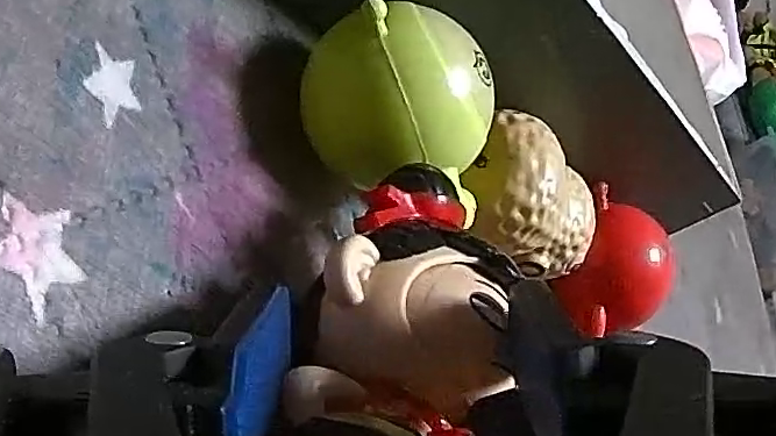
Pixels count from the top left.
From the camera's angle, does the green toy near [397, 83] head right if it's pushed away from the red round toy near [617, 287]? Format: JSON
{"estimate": "no"}
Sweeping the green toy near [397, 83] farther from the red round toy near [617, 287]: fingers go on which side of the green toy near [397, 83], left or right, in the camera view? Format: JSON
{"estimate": "right"}
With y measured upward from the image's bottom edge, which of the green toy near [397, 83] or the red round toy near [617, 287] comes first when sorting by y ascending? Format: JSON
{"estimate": "the red round toy"}
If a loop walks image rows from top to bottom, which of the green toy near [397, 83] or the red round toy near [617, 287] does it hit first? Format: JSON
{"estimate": "the green toy"}
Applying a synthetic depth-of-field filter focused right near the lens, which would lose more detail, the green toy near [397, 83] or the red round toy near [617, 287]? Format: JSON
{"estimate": "the red round toy"}
